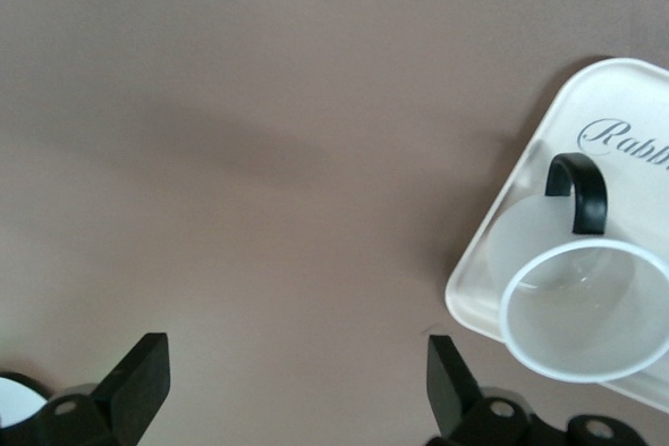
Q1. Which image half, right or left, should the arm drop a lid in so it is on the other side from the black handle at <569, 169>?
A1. Left

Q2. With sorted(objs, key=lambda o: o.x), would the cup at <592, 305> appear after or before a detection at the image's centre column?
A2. After

